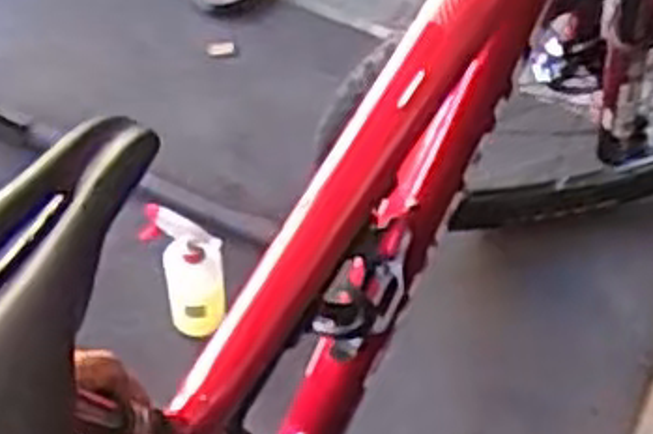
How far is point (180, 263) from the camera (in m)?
1.505
